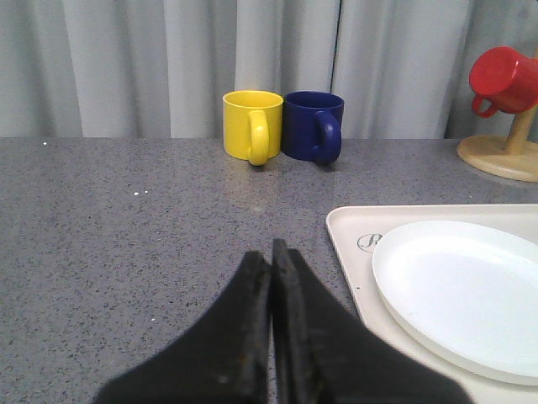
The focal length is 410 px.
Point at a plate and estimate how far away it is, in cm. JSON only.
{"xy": [456, 282], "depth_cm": 37.5}
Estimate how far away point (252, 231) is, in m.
0.437
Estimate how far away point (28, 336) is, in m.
0.309
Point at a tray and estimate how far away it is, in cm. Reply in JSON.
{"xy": [356, 227], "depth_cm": 45.0}
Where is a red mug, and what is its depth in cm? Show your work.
Location: (503, 76)
Endpoints: (503, 46), (503, 111)
Apparent size = 111 - 46 = 65 px
True size ≈ 8.3 cm
Depth = focal length * true size / apparent size = 410 * 8.3 / 65 = 52.4 cm
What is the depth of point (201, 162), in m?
0.588
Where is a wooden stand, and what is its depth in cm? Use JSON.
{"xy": [508, 157], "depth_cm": 60.8}
